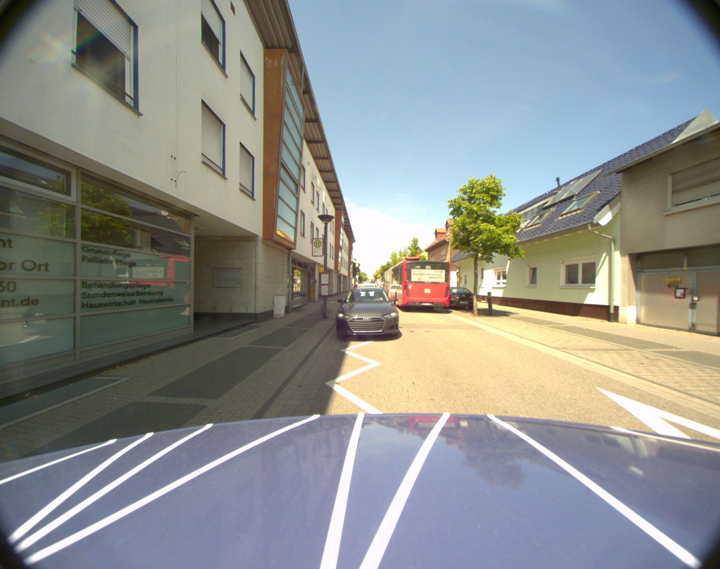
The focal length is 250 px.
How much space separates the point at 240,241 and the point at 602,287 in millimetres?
14706

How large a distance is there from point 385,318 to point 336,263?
2282cm

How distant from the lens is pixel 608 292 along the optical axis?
1047 cm

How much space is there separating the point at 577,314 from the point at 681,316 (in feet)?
11.7

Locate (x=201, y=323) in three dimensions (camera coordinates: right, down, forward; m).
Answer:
(-5.71, 1.28, 9.05)

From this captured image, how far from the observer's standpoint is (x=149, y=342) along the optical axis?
5.19m

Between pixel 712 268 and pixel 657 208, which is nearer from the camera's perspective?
pixel 712 268

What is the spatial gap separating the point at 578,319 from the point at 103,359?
638 inches

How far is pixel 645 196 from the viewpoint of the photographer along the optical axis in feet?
29.9

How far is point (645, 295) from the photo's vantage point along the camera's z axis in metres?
9.48

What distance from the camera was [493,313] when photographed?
48.2 feet

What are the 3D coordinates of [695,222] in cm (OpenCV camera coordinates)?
(1028, -200, 778)

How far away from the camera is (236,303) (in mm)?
9055

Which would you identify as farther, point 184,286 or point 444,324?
point 444,324

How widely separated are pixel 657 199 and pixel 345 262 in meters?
35.9

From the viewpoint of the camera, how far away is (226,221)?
706 cm

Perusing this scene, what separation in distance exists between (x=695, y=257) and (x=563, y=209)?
6.69 metres

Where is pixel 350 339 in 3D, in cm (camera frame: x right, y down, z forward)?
(-28, 134, 657)

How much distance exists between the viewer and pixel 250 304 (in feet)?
29.8

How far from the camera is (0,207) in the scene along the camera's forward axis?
3286 millimetres

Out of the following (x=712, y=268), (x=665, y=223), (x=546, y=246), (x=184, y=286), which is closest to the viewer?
(x=184, y=286)

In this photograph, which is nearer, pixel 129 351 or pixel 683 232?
pixel 129 351

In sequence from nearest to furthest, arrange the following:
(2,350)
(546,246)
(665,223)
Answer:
(2,350) < (665,223) < (546,246)
